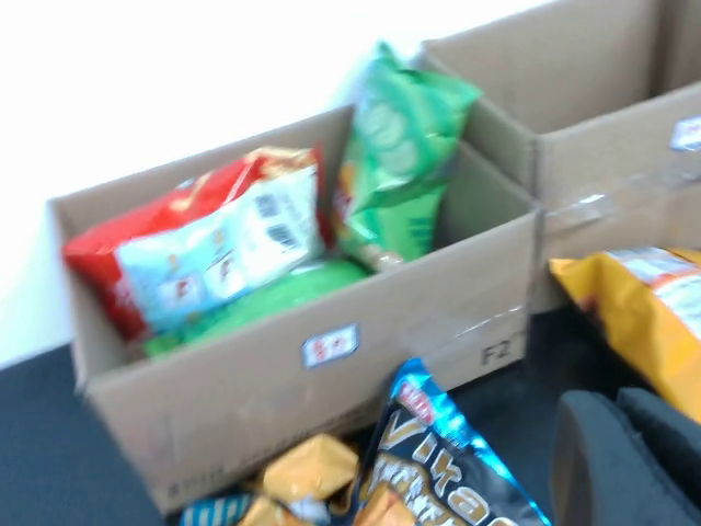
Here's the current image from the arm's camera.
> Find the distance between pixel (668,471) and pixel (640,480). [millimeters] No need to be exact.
13 millimeters.
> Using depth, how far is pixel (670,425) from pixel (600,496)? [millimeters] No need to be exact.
25 millimeters.
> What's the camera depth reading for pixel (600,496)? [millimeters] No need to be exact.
79 millimeters.
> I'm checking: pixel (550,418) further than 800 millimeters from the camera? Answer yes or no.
No.
